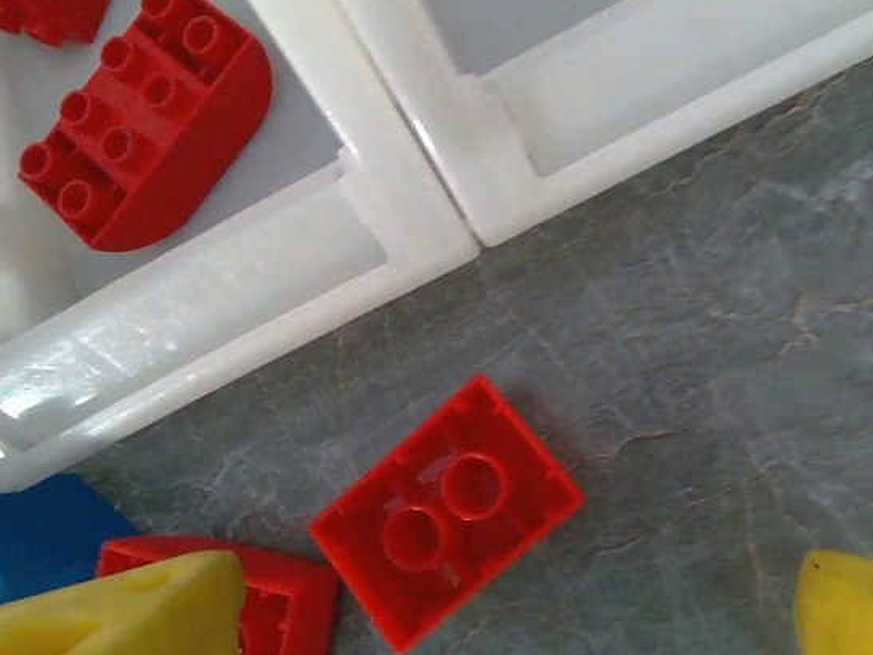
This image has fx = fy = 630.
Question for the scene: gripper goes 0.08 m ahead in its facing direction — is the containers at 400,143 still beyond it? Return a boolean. false
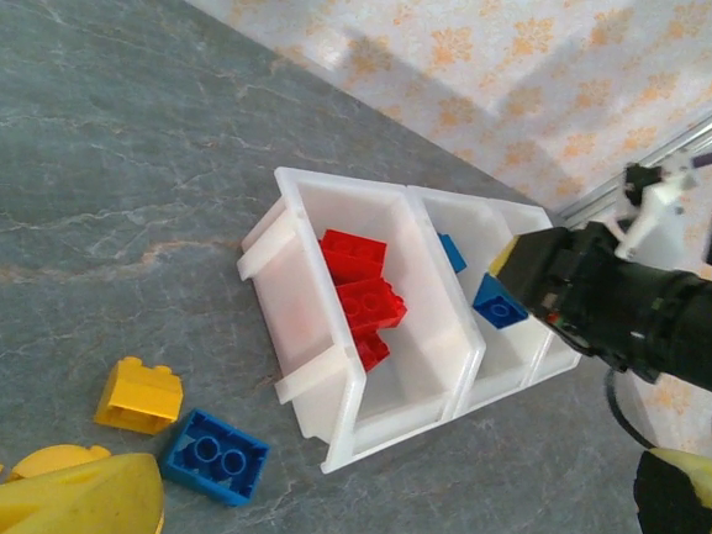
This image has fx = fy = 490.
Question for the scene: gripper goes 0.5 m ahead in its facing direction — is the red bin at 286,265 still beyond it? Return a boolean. false
